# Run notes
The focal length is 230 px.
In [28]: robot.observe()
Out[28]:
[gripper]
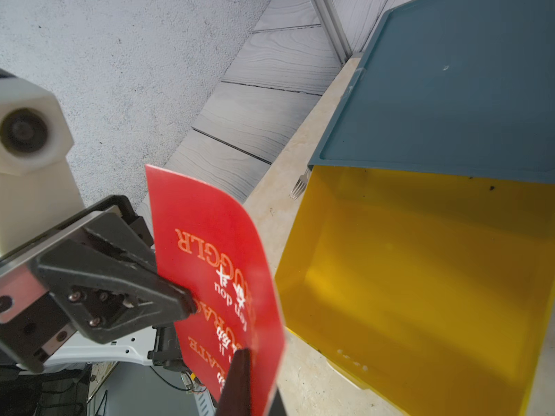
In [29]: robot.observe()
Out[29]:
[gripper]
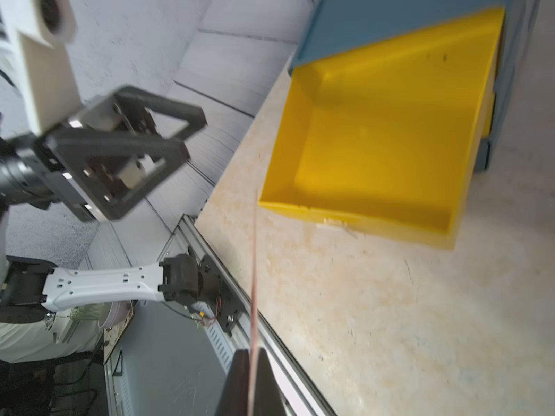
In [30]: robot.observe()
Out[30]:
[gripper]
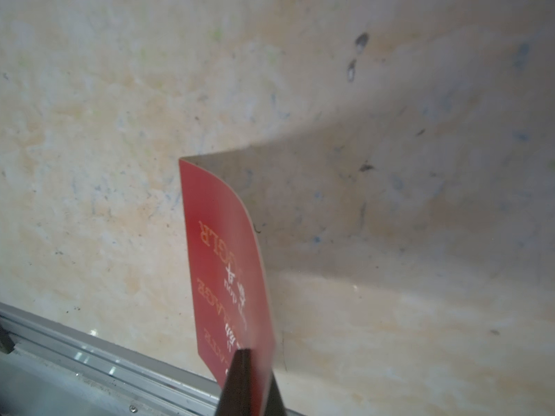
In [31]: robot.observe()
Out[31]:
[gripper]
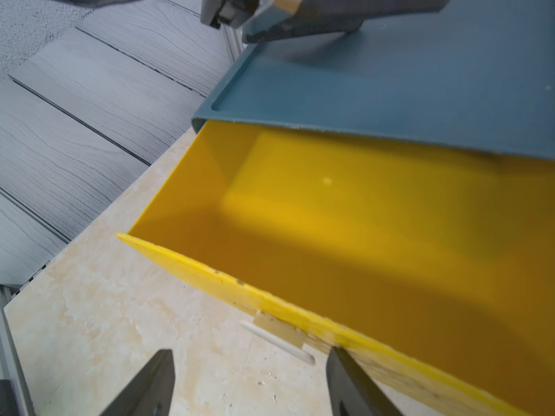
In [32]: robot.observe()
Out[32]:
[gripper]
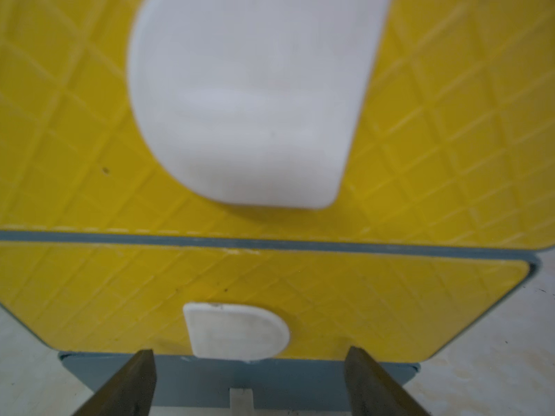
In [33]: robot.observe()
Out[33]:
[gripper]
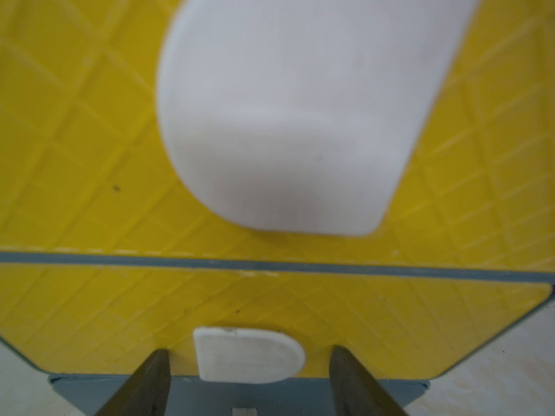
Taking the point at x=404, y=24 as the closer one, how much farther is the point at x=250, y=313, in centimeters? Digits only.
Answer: 3.4
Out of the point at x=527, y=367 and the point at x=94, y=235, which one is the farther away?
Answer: point at x=527, y=367
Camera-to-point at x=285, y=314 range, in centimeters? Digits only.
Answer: 7.9
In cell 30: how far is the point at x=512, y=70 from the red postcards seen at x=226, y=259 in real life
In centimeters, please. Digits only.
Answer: 10.4
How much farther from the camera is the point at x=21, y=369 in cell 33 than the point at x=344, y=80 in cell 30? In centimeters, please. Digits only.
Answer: 6.6
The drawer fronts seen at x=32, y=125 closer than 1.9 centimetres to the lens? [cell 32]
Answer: No.
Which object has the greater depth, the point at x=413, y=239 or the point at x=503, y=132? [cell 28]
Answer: point at x=413, y=239
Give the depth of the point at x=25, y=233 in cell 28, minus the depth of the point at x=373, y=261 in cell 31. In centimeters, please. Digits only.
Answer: -6.4
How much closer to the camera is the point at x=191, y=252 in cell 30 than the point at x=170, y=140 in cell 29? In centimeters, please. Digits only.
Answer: 3.6
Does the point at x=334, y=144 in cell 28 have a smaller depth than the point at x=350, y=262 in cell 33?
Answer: No.
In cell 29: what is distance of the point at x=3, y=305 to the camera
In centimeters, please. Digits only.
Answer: 30.3
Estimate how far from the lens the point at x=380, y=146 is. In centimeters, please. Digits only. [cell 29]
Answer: 26.2
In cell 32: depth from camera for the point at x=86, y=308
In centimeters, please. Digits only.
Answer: 8.8
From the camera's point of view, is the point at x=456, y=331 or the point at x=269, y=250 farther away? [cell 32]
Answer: point at x=456, y=331
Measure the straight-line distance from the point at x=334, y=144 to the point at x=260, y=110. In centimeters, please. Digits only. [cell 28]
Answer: 47.0
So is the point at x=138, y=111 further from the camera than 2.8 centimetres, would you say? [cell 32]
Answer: Yes.
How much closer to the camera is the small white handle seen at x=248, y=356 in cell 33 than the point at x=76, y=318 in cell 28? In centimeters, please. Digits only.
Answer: 2.9
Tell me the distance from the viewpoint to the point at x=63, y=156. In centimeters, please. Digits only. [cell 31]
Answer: 40.5
